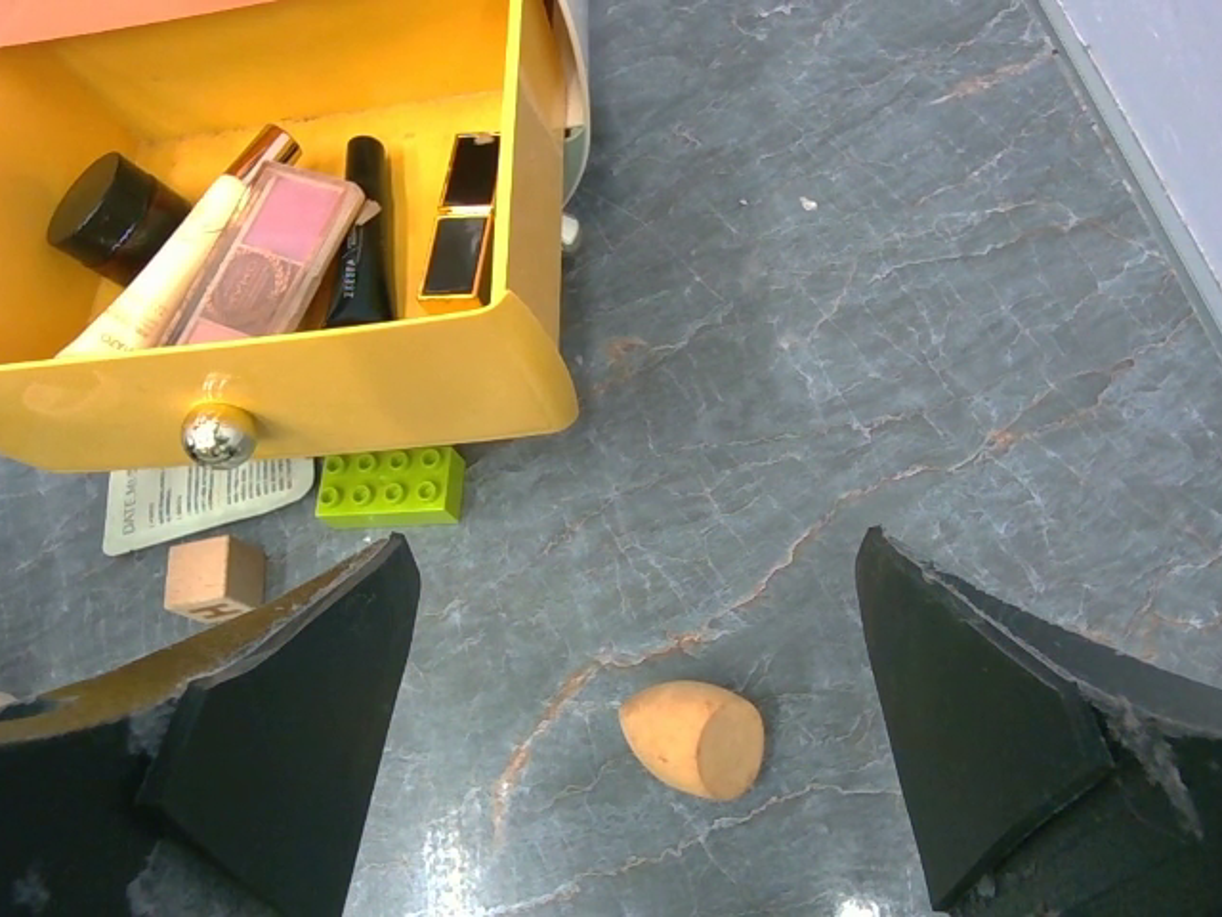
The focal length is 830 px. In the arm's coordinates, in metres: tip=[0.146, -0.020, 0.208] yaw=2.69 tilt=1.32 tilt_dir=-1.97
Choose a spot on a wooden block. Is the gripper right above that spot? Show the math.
Wooden block: at (216, 564)
Where the gripper would land: (722, 696)
Gap right in the picture ≈ -0.222 m
Gap up in the picture ≈ 0.063 m
Picture right, in the arm's axes = (cos(yaw), sin(yaw)) = (cos(2.69), sin(2.69)) = (-0.900, 0.436)
Picture up, in the arm's axes = (-sin(yaw), cos(yaw)) = (-0.436, -0.900)
Move = gap right × picture right + gap up × picture up = -0.222 × (-0.900, 0.436) + 0.063 × (-0.436, -0.900) = (0.172, -0.153) m
Goal = tip + move = (0.146, -0.020) + (0.172, -0.153) = (0.318, -0.173) m
Distance to move = √(0.172² + (-0.153)²) = 0.230 m
Lined up (within 0.02 m)? 0.230 ≥ 0.02, so no
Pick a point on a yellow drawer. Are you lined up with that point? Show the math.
Yellow drawer: at (407, 71)
Where the gripper would land: (722, 696)
Gap right in the picture ≈ -0.112 m
Gap up in the picture ≈ 0.241 m
Picture right, in the arm's axes = (cos(yaw), sin(yaw)) = (cos(2.69), sin(2.69)) = (-0.900, 0.436)
Picture up, in the arm's axes = (-sin(yaw), cos(yaw)) = (-0.436, -0.900)
Move = gap right × picture right + gap up × picture up = -0.112 × (-0.900, 0.436) + 0.241 × (-0.436, -0.900) = (-0.004, -0.266) m
Goal = tip + move = (0.146, -0.020) + (-0.004, -0.266) = (0.142, -0.286) m
Distance to move = √((-0.004)² + (-0.266)²) = 0.266 m
Lined up (within 0.02 m)? 0.266 ≥ 0.02, so no
